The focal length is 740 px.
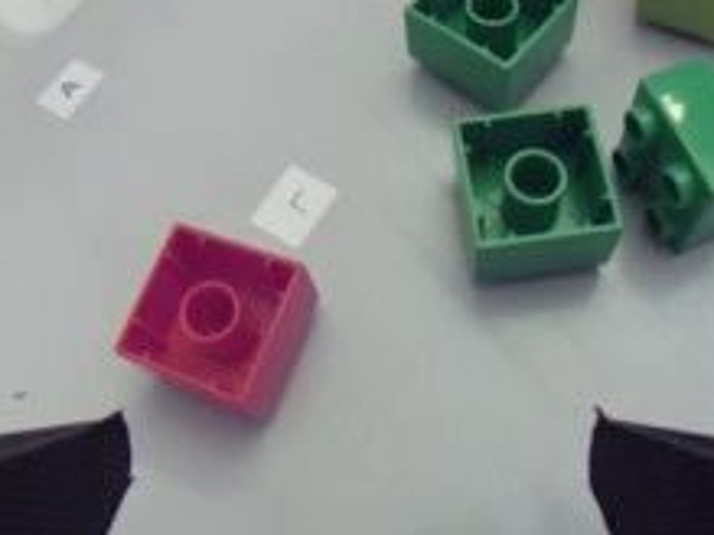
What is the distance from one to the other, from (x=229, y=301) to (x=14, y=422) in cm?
6.8

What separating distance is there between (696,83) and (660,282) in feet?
0.153

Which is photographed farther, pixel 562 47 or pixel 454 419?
pixel 562 47

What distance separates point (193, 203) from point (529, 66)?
3.56 inches

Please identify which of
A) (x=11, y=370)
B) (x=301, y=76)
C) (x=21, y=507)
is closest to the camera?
(x=21, y=507)

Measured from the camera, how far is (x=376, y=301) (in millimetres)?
169

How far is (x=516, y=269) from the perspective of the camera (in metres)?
0.160

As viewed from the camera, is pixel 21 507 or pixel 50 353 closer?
pixel 21 507

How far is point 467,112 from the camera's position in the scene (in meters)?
0.185

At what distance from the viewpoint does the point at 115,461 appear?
0.099 meters

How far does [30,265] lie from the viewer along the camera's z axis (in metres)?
0.185

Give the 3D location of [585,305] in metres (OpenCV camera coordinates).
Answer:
(0.052, 0.009, 0.162)

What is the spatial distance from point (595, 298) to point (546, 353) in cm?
1.8

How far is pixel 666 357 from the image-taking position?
15.5 cm

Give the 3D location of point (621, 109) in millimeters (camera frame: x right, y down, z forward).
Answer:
(68, -41, 180)

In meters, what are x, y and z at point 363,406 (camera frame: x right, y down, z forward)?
(0.001, 0.030, 0.160)

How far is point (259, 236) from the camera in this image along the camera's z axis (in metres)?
0.179

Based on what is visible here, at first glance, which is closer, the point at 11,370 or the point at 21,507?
the point at 21,507

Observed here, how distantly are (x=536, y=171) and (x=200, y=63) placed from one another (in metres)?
0.102

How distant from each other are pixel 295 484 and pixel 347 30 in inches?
4.82

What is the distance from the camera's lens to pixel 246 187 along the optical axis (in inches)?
7.27

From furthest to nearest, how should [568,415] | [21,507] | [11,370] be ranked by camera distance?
[11,370]
[568,415]
[21,507]

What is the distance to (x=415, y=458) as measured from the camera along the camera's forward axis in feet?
0.507
